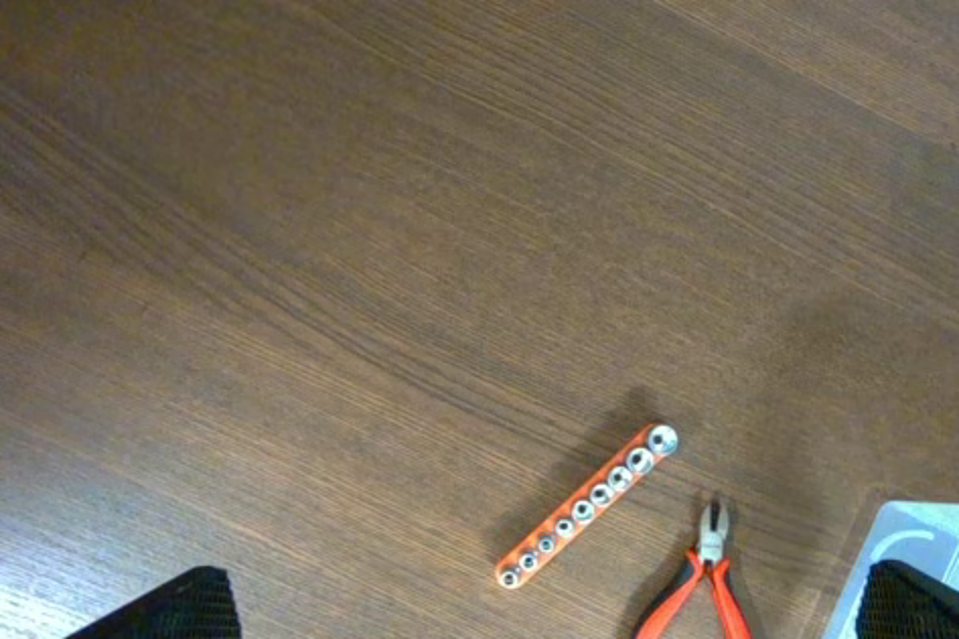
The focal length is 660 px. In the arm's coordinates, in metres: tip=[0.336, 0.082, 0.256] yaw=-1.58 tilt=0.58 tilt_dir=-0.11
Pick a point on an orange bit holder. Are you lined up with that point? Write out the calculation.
Orange bit holder: at (513, 575)
Going straight down, the gripper lands at: (516, 485)
Gap right in the picture ≈ -0.002 m
Gap up in the picture ≈ -0.047 m
Picture right, in the arm's axes = (cos(yaw), sin(yaw)) = (cos(-1.58), sin(-1.58)) = (-0.009, -1.000)
Picture up, in the arm's axes = (-sin(yaw), cos(yaw)) = (1.000, -0.009)
Move = gap right × picture right + gap up × picture up = -0.002 × (-0.009, -1.000) + (-0.047) × (1.000, -0.009) = (-0.047, 0.002) m
New position = tip + move = (0.336, 0.082) + (-0.047, 0.002) = (0.289, 0.084) m
Length of the move = √((-0.047)² + 0.002²) = 0.047 m
Lined up (within 0.02 m)? 0.047 ≥ 0.02, so no
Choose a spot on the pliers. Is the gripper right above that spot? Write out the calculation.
Pliers: at (706, 564)
Going straight down, the gripper lands at: (516, 485)
Gap right in the picture ≈ 0.103 m
Gap up in the picture ≈ -0.042 m
Picture right, in the arm's axes = (cos(yaw), sin(yaw)) = (cos(-1.58), sin(-1.58)) = (-0.009, -1.000)
Picture up, in the arm's axes = (-sin(yaw), cos(yaw)) = (1.000, -0.009)
Move = gap right × picture right + gap up × picture up = 0.103 × (-0.009, -1.000) + (-0.042) × (1.000, -0.009) = (-0.043, -0.103) m
New position = tip + move = (0.336, 0.082) + (-0.043, -0.103) = (0.293, -0.021) m
Length of the move = √((-0.043)² + (-0.103)²) = 0.112 m
Lined up (within 0.02 m)? 0.112 ≥ 0.02, so no
